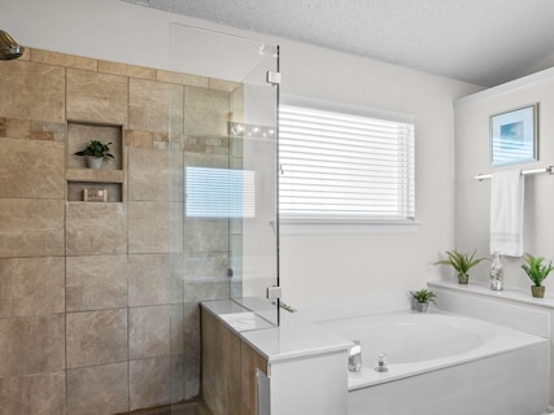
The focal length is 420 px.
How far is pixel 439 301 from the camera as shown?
323 centimetres

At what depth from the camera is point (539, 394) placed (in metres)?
2.32

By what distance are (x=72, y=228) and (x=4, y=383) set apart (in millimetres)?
804

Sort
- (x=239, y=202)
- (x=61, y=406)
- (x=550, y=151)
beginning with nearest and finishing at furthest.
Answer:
(x=239, y=202)
(x=61, y=406)
(x=550, y=151)

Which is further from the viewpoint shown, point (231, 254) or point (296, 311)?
point (296, 311)

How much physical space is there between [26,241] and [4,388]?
0.72m

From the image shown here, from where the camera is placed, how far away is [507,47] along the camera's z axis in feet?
9.85

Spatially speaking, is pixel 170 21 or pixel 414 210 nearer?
pixel 170 21

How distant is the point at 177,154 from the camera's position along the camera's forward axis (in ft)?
6.62

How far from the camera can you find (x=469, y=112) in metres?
3.37

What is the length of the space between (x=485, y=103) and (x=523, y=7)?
0.79 m

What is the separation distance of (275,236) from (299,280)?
1.00 meters

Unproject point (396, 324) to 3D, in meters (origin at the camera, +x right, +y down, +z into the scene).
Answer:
(0.84, 0.82, 2.87)

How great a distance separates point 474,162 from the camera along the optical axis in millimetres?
3310

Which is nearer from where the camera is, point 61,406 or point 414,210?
point 61,406

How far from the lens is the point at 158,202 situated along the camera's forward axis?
2.50 meters

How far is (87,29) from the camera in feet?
7.95

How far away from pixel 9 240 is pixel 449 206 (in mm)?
3013

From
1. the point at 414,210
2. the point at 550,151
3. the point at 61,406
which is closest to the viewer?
the point at 61,406

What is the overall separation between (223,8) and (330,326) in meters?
2.08

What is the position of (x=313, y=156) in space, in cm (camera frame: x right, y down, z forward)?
(26, -35, 292)

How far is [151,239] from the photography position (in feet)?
8.14

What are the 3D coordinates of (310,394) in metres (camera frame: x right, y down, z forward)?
(0.14, 0.74, 1.65)
